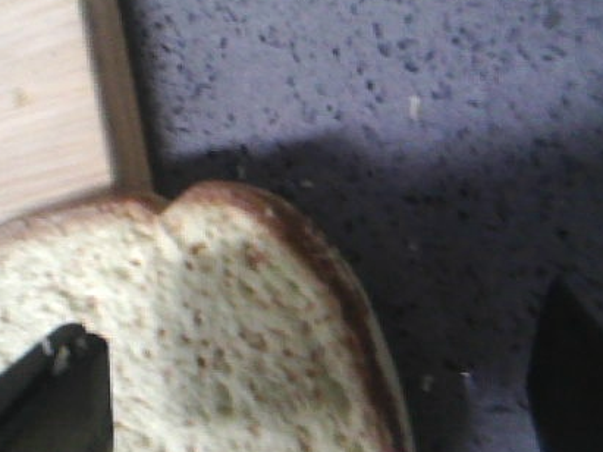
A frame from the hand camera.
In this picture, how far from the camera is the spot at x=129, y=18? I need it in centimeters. 18.4 cm
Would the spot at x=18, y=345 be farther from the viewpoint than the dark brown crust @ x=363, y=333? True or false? true
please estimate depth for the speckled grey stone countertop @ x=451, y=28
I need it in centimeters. 15.5 cm
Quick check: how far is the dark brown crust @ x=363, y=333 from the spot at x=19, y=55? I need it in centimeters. 10.9 cm
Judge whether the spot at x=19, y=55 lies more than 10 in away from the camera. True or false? false
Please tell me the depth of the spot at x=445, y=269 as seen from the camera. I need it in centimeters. 16.0 cm
